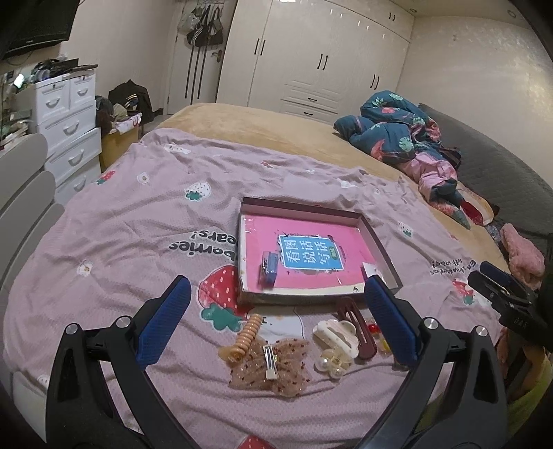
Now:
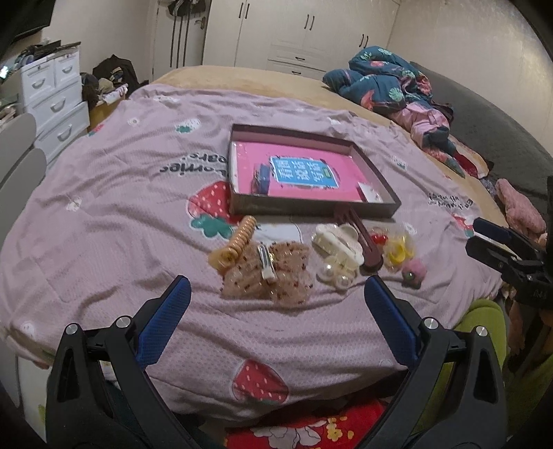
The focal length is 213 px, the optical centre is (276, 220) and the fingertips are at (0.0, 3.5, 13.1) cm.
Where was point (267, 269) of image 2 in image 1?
[271, 370]
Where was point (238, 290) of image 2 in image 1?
[245, 384]
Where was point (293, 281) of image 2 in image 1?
[292, 379]
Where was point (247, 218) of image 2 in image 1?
[253, 316]
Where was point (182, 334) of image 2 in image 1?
[196, 414]
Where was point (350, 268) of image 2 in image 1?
[345, 362]
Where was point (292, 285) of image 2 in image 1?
[291, 382]
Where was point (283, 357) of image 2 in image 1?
[280, 435]
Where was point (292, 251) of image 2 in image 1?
[294, 350]
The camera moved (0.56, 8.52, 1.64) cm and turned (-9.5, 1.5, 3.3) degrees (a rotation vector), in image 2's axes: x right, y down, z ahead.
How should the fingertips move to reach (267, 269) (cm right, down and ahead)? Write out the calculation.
Match in image 1: (271, 370)
Lens distortion: too large to triangulate
Depth ~ 20.1 cm
Right of the camera ~ -0.8 cm
Down from the camera ~ 4.8 cm
Offset = (right, down, depth) - fingertips = (-0.8, 4.8, 20.1) - (0.0, 3.5, 13.1) = (-0.8, 1.3, 7.0) cm
Would the fingertips close on that exact spot? no
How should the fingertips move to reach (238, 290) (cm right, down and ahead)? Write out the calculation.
Match in image 1: (245, 384)
Lens distortion: too large to triangulate
Depth ~ 19.5 cm
Right of the camera ~ -3.6 cm
Down from the camera ~ 6.8 cm
Offset = (right, down, depth) - fingertips = (-3.6, 6.8, 19.5) - (0.0, 3.5, 13.1) = (-3.6, 3.3, 6.4) cm
Would the fingertips close on that exact spot? no
